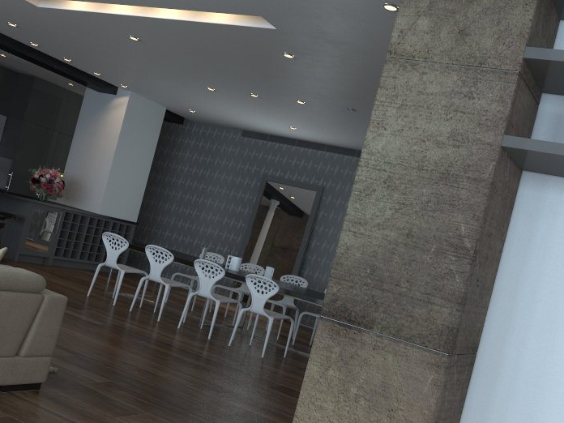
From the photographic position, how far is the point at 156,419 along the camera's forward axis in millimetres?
4370

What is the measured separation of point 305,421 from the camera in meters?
2.63

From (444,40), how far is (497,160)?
50cm

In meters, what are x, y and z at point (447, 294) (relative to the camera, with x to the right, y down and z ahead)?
(0.57, 0.29, 2.45)

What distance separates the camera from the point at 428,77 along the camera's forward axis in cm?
262

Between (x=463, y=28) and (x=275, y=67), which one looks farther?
(x=275, y=67)

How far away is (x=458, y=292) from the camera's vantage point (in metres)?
2.44

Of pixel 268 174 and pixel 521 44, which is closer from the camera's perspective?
pixel 521 44

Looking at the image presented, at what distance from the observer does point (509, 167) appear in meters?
2.61

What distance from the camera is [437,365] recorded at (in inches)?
95.7

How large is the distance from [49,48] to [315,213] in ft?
15.5

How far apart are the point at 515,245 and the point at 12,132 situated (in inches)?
465

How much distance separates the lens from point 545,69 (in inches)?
99.5

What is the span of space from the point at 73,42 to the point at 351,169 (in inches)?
187

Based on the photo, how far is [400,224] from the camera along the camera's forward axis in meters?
2.58

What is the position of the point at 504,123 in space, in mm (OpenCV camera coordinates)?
(766, -303, 2458)

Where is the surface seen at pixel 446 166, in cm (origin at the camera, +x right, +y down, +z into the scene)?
(58, -16, 253)

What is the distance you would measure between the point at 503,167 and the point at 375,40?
3485mm

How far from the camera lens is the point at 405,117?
2.64 m

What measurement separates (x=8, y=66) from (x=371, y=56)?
844 centimetres

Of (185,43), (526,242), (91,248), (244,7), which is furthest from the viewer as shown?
(91,248)

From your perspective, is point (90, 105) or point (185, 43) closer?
point (185, 43)

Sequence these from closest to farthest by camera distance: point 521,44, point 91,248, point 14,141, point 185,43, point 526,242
point 521,44, point 526,242, point 185,43, point 91,248, point 14,141
